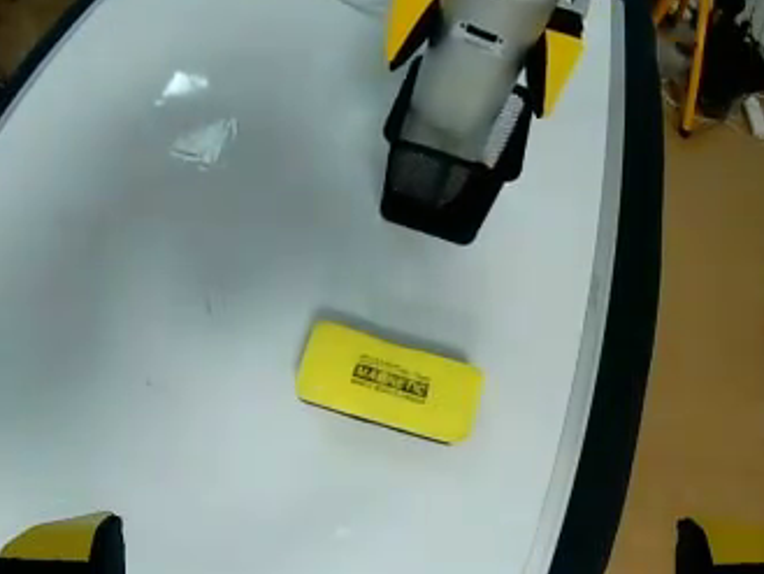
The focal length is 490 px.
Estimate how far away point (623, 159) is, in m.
0.394
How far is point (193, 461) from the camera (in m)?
0.286
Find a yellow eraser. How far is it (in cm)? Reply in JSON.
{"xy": [365, 377], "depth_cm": 28.7}
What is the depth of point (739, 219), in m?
1.397
